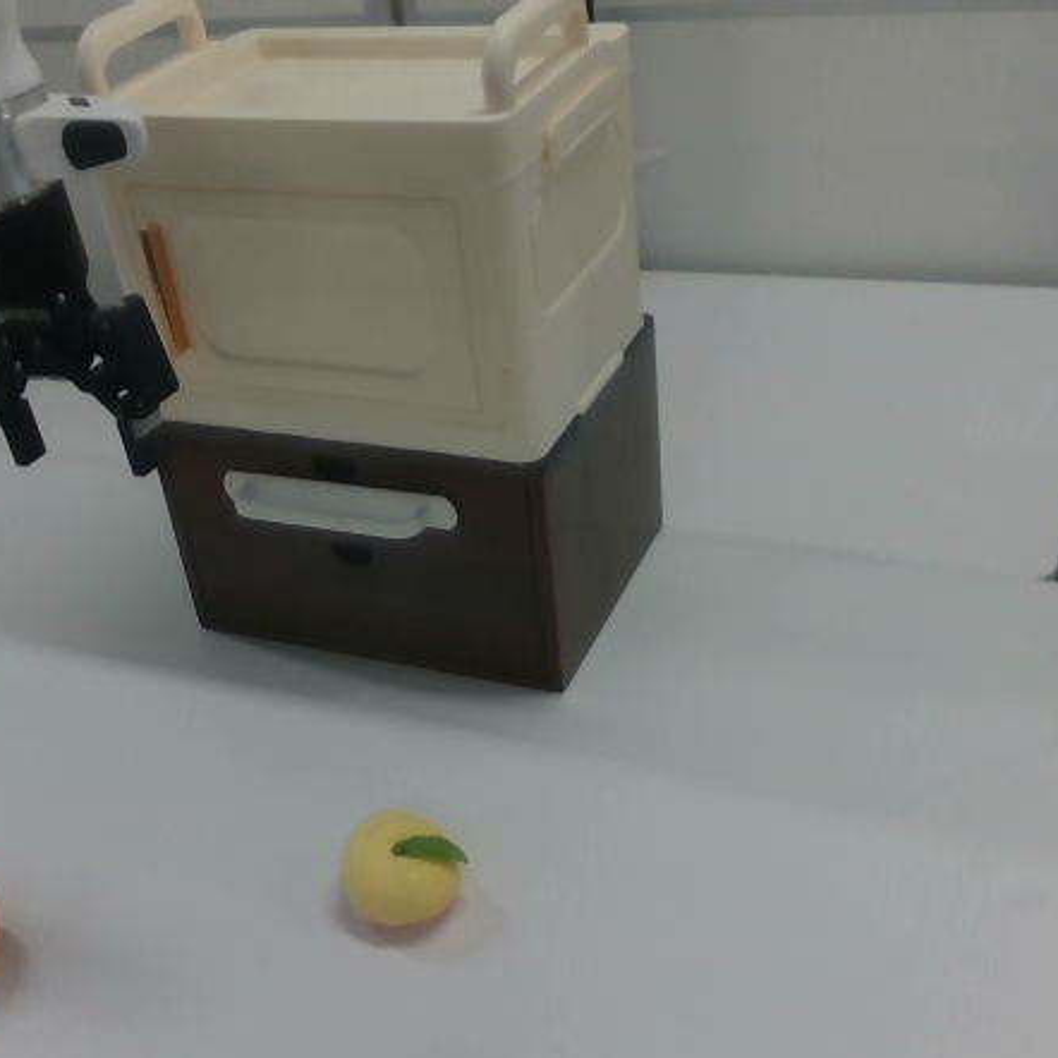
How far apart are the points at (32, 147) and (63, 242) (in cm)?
5.7
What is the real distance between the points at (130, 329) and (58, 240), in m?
0.060
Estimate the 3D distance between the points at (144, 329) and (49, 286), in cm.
5.5
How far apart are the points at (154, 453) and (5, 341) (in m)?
0.103
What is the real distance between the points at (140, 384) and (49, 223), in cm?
9.6
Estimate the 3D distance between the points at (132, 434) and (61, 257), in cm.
10.6
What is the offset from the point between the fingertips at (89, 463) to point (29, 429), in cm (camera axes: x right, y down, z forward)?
-4.0, -2.2, 1.4
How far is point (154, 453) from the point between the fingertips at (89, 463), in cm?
5.5
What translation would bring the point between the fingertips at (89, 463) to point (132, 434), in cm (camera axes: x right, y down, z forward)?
3.4, -1.3, -4.2
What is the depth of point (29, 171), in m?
0.748
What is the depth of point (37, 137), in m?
0.744
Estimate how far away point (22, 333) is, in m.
0.818
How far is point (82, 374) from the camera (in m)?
0.807
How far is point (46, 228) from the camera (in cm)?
77.3
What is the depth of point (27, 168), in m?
0.747
